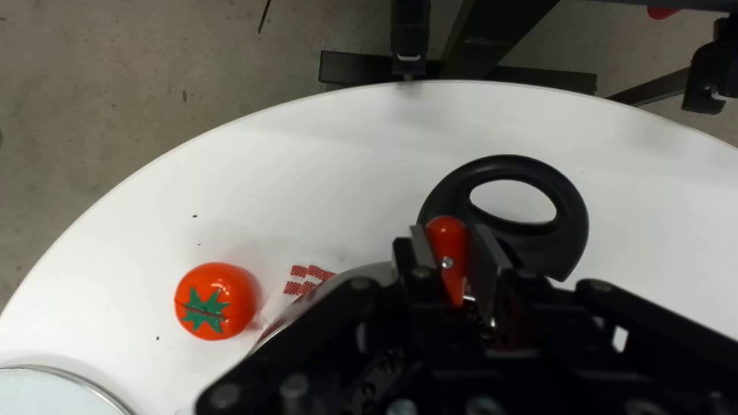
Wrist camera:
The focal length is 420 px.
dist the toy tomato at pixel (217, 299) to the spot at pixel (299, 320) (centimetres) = 22.2
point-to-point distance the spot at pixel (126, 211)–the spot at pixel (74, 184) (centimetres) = 100.9
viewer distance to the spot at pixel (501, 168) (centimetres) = 20.2
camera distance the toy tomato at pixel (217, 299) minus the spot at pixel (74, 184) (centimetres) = -83.7
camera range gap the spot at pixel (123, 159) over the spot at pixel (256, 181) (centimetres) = 79.4
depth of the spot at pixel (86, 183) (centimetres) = 113.7
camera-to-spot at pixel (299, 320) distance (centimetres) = 10.4
